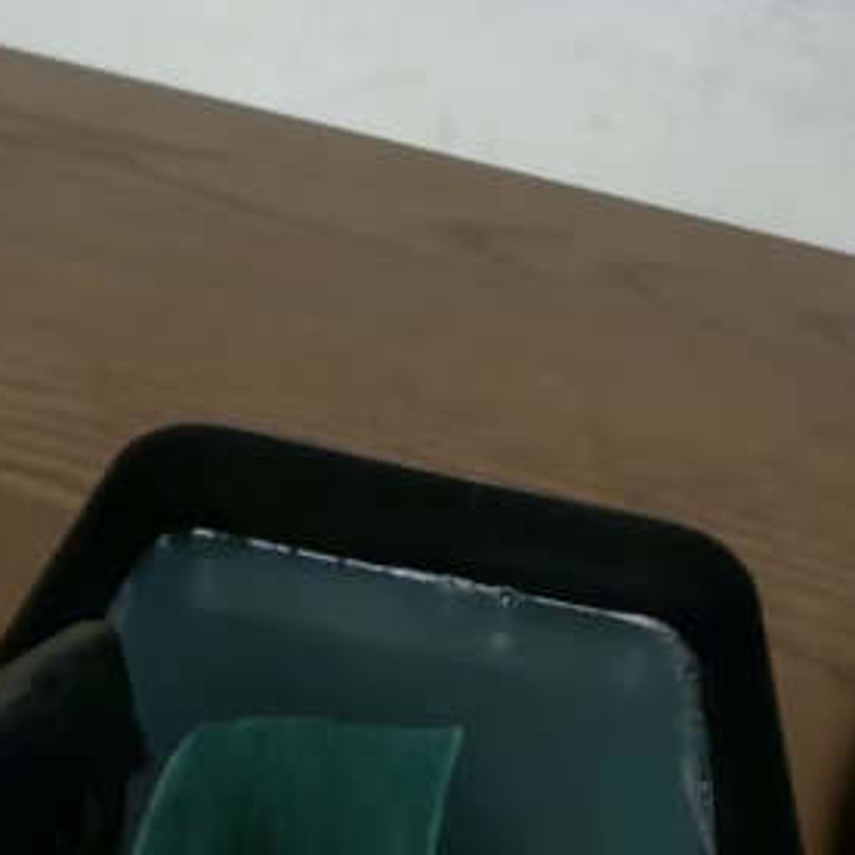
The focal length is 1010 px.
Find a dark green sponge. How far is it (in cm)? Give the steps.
Location: (294, 797)
Edge pixels: (152, 799), (442, 799)
Size in the image = 442 - 152 = 290 px
Real size ~ 6.3 cm
Depth = focal length * real size / size in the image = 1010 * 6.3 / 290 = 21.9 cm
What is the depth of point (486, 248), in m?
0.520
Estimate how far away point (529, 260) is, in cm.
52.2
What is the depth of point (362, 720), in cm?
26.9
